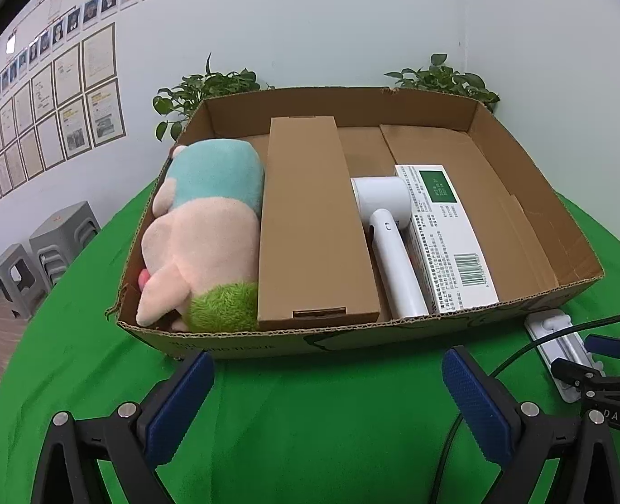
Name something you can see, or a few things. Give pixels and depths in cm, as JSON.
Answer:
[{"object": "brown carton", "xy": [309, 220], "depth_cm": 21.0}, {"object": "plush toy", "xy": [200, 235], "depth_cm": 18.8}, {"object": "green-labelled packet", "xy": [444, 235], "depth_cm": 23.4}, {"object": "cardboard box", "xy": [535, 207], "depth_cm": 26.2}, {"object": "white hair dryer", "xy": [387, 235], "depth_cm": 22.3}]

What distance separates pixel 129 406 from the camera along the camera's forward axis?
0.061m

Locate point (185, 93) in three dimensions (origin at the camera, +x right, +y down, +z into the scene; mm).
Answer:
(-468, -593, 846)

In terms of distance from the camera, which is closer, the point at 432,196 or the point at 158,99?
the point at 432,196

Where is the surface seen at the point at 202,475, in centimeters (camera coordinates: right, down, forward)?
(-7.3, 14.2, 12.8)

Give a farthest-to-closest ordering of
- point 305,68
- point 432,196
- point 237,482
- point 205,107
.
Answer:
point 305,68 > point 205,107 > point 432,196 > point 237,482

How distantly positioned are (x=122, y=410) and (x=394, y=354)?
0.627 feet

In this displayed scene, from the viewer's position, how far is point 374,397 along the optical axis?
173 millimetres

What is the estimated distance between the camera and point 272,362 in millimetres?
204

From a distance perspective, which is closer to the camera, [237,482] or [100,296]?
[237,482]

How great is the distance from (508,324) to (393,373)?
0.131m

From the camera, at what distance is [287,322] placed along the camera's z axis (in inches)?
6.54

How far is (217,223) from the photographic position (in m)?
0.194

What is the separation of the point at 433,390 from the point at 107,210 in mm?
1657

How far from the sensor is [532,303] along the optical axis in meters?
0.176

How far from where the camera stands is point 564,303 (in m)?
0.214

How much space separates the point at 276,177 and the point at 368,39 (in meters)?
1.060

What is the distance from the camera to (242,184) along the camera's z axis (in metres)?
0.216
